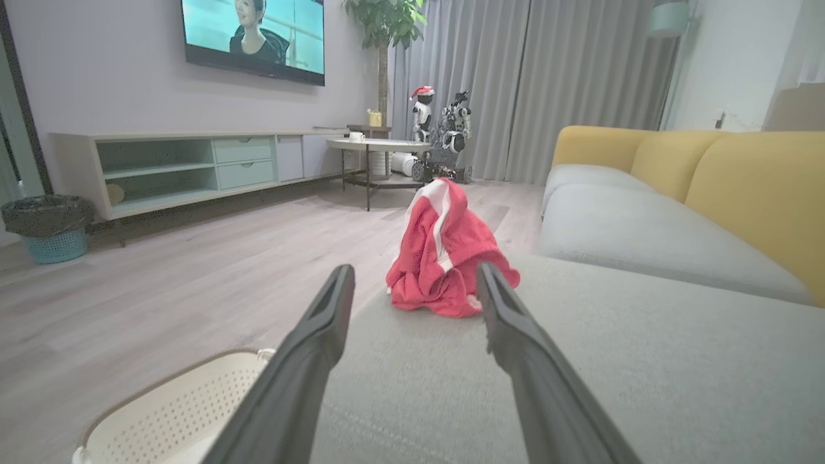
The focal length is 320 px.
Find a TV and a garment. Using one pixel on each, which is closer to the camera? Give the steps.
TV: pixel (250, 36), depth ≈ 205.7 cm
Garment: pixel (448, 242), depth ≈ 41.6 cm
Comparison: 41.6 < 205.7
Closer: garment
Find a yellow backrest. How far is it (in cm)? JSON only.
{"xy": [757, 185], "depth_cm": 95.6}
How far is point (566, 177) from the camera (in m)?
1.950
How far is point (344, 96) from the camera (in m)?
3.180
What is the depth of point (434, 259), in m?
0.399
